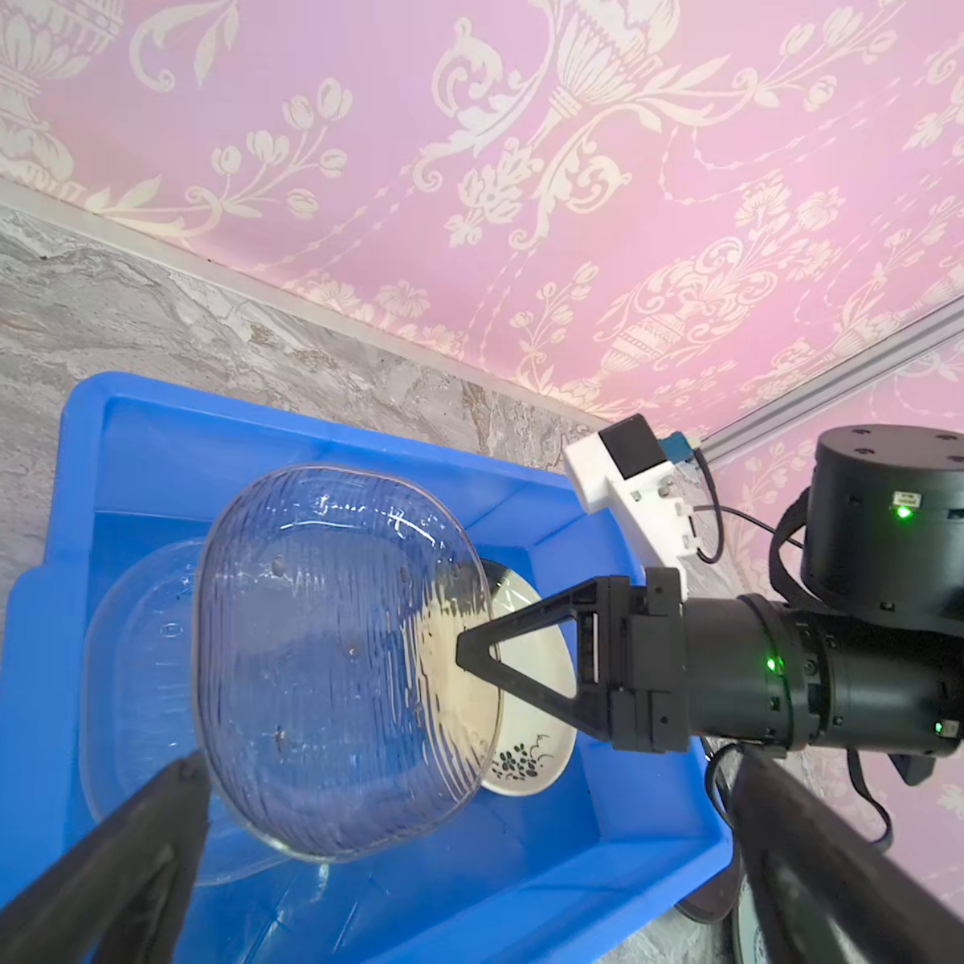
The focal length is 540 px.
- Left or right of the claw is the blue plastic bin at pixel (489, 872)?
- right
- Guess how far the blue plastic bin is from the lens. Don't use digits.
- thirty-three centimetres
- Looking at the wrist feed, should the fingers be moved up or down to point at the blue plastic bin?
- down
